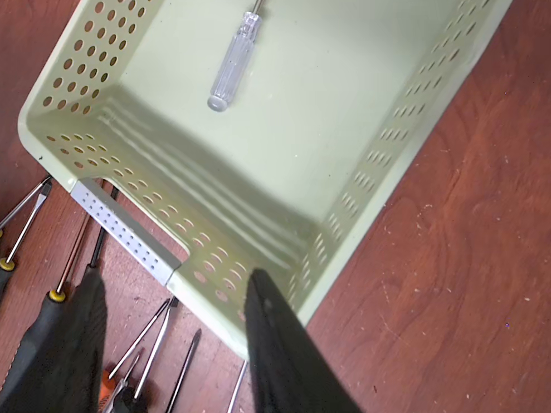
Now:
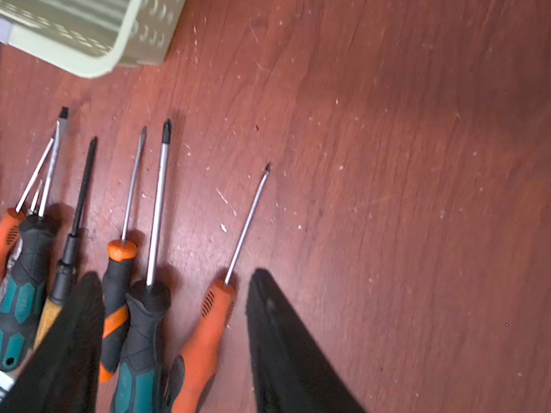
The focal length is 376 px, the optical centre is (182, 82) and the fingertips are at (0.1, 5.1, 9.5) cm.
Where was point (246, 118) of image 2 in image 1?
[364, 374]
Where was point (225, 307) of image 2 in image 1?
out of view
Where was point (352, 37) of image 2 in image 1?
[494, 335]
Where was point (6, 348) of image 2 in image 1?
out of view
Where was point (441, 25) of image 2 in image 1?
out of view
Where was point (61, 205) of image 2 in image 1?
[153, 384]
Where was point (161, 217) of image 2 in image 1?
out of view
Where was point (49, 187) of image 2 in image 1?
[149, 367]
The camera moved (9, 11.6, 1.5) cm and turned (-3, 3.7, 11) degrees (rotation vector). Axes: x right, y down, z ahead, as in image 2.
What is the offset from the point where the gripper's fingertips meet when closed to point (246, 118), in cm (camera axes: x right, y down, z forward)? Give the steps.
Same point in image 1: (364, 374)
Lens distortion: small, but non-square pixels can throw off triangulation
Depth ≈ 24.0 cm
Right of the camera = (x - centre x) * depth / focal length = (246 - 182) * 24.0 / 376 = 4.1 cm
Down from the camera = (y - centre y) * depth / focal length = (118 - 82) * 24.0 / 376 = 2.3 cm
From the fingertips = (right, down, depth) - fingertips = (4.1, 2.3, 24.0) - (0.1, 5.1, 9.5) = (4.0, -2.8, 14.5) cm
If I closed now, would that point be between the fingertips? no
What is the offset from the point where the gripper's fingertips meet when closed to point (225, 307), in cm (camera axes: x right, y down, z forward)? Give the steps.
Same point in image 1: out of view, so can't triangulate
Depth ≈ 22.9 cm
Right of the camera ≈ 2.6 cm
Down from the camera ≈ 12.8 cm
From the fingertips = (right, down, depth) - fingertips = (2.6, 12.8, 22.9) - (0.1, 5.1, 9.5) = (2.5, 7.7, 13.4) cm
If I closed now, would that point be between the fingertips? no
